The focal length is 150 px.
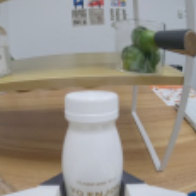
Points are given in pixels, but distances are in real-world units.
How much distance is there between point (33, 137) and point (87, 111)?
0.266 meters

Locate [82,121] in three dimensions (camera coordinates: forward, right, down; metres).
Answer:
(0.086, -0.009, 0.014)

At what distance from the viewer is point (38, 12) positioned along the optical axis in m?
1.630

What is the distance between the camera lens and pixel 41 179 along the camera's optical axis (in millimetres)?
199

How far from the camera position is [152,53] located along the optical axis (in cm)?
13.6

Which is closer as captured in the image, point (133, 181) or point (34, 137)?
point (133, 181)

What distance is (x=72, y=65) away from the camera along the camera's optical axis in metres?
0.194

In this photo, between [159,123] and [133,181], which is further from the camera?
[159,123]

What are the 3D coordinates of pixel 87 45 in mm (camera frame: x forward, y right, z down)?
(1862, -128, -692)

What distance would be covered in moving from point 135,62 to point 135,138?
19.9cm

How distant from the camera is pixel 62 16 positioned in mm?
1683

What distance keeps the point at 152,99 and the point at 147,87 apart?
11.6 cm

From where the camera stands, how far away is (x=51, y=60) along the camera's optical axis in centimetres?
25.0

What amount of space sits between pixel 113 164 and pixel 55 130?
10.22 inches

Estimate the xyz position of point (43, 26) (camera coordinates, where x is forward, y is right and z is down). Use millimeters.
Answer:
(1715, -707, -954)

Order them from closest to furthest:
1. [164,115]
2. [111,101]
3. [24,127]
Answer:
[111,101]
[24,127]
[164,115]

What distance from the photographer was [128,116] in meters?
0.377

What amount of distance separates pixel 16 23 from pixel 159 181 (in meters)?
2.233

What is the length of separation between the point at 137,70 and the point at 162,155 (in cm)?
18.6

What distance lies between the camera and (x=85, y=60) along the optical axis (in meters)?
0.227

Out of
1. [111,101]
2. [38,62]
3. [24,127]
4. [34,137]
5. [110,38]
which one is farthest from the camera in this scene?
[110,38]

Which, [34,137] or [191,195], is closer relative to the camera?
[191,195]

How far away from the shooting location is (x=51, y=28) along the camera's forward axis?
1735 mm
